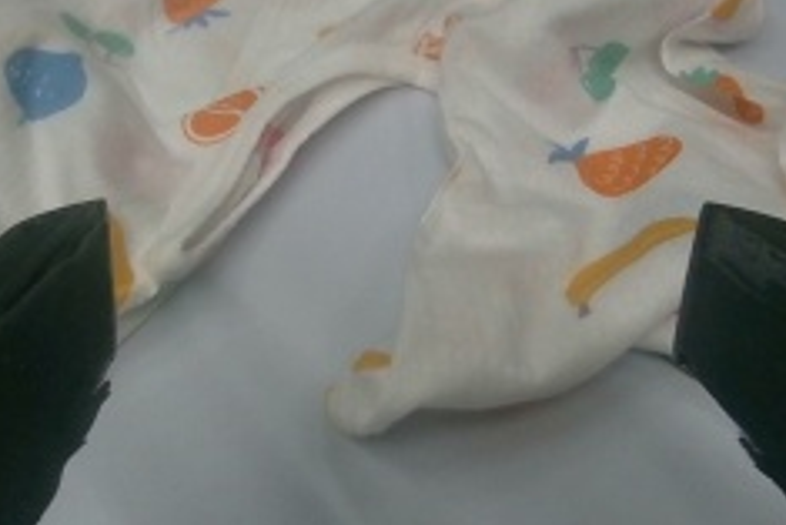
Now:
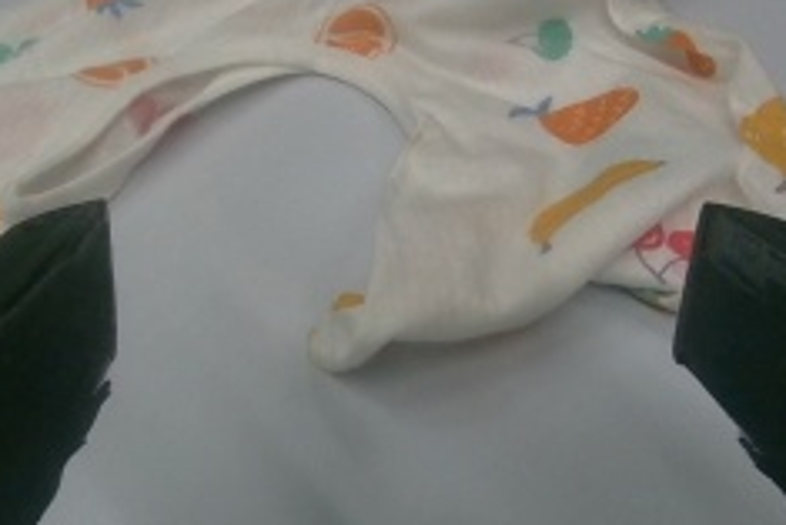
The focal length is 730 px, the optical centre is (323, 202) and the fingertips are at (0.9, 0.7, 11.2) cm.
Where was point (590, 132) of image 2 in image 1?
[628, 182]
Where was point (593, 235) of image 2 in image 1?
[634, 298]
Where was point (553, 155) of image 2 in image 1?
[591, 207]
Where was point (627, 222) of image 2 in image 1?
[670, 285]
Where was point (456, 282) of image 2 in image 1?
[489, 346]
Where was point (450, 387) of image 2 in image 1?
[477, 457]
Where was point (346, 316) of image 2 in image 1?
[369, 377]
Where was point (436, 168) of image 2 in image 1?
[470, 216]
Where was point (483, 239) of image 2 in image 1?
[518, 299]
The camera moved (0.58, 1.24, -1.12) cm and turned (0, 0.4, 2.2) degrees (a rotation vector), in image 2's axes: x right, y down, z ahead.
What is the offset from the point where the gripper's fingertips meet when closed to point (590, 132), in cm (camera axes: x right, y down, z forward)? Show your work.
In image 1: (628, 182)
Lens distortion: small
Corrected for the turn = (628, 182) rotated by (0, -0.4, -2.2) degrees = (621, 170)
Parallax in y = 170 - 132 = 38 px
Pixels from centre = 170 - 202 = -32 px
Depth = (focal length * move down - pixels from centre * move ahead) / parallax = (730 * 1.24 - (-32) * (-1.12)) / 38 = (905.2 - 35.84) / 38 = 869.36 / 38 = 22.9 cm
Right of the camera = (x - centre x) * depth / focal length = (590 - 323) * 22.9 / 730 = 8.4 cm
Down from the camera = (y - centre y) * depth / focal length = (132 - 202) * 22.9 / 730 = -2.2 cm
Offset = (right, down, depth) - fingertips = (8.4, -2.2, 22.9) - (0.9, 0.7, 11.2) = (7.5, -2.9, 11.7) cm
Between the fingers? no
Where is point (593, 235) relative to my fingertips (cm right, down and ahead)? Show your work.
In image 1: (634, 298)
Lens distortion: small
Corrected for the turn = (634, 298) rotated by (0, -0.4, -2.2) degrees = (631, 286)
Parallax in y = 286 - 235 = 51 px
Pixels from centre = 286 - 202 = 84 px
Depth = (focal length * move down - pixels from centre * move ahead) / parallax = (730 * 1.24 - 84 * (-1.12)) / 51 = (905.2 - (-94.08)) / 51 = 999.28 / 51 = 19.6 cm
Right of the camera = (x - centre x) * depth / focal length = (593 - 323) * 19.6 / 730 = 7.2 cm
Down from the camera = (y - centre y) * depth / focal length = (235 - 202) * 19.6 / 730 = 0.9 cm
Offset = (right, down, depth) - fingertips = (7.2, 0.9, 19.6) - (0.9, 0.7, 11.2) = (6.3, 0.2, 8.4) cm
Between the fingers? no
